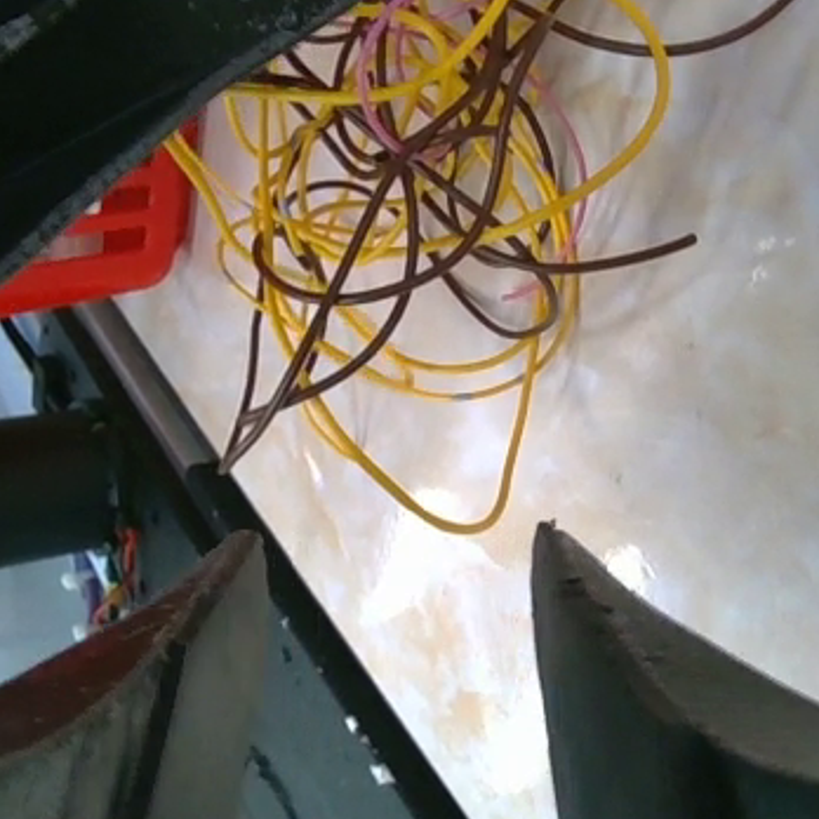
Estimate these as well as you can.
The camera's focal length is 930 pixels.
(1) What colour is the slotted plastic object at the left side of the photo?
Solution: The slotted plastic object is red.
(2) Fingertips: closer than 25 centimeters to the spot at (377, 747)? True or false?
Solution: true
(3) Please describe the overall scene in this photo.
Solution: The photo shows a tangle of yellow, brown and pink strands lying on a pale, shiny, mottled surface. Two dark gripper fingers extend into view from the bottom, and part of a red plastic object is visible at the left. Beyond the dark edge of the surface, some dark equipment and small coloured wires can be seen.
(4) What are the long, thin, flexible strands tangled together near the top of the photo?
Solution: They appear to be electrical wires or cables.
